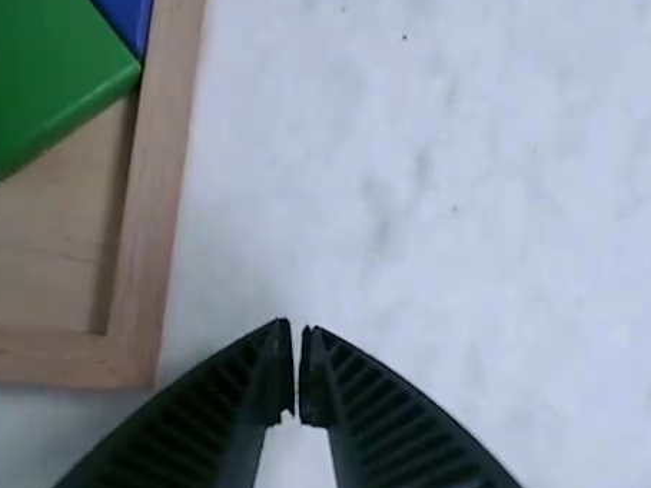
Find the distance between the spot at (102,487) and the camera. around 0.086 meters
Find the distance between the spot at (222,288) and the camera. around 0.133 meters
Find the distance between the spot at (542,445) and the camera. around 0.142 meters
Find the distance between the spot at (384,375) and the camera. around 0.110 meters
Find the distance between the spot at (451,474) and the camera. around 0.089 meters
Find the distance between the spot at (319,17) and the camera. around 0.143 meters
